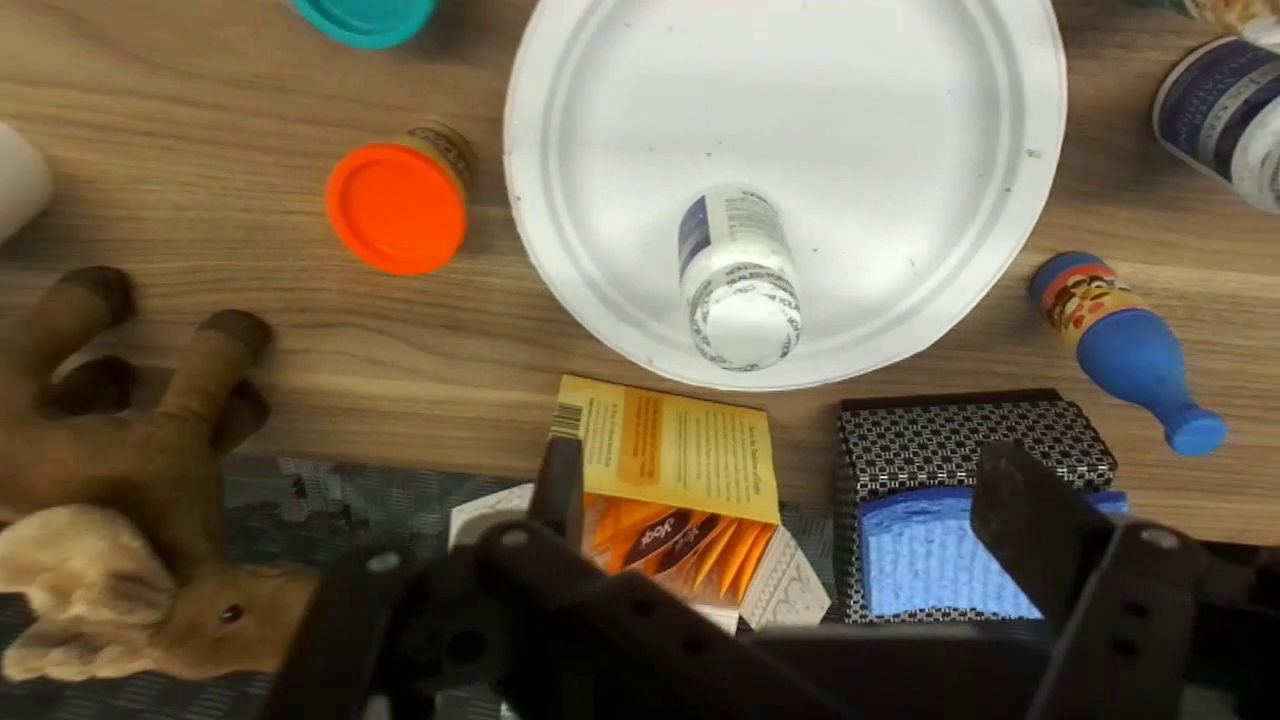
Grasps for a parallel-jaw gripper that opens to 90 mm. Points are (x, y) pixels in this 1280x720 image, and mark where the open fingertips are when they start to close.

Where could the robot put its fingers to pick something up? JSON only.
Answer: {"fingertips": [[1090, 410], [1209, 344]]}

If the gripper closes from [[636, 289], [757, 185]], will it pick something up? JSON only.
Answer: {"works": false, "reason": "slips"}

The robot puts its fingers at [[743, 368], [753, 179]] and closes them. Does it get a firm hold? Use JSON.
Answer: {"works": true}

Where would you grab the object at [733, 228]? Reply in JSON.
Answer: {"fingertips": [[656, 290], [822, 272]]}

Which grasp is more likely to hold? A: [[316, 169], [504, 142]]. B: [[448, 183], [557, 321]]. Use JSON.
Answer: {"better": "A", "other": "finger_hits_object"}

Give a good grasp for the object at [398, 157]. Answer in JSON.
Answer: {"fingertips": [[338, 122], [489, 240]]}

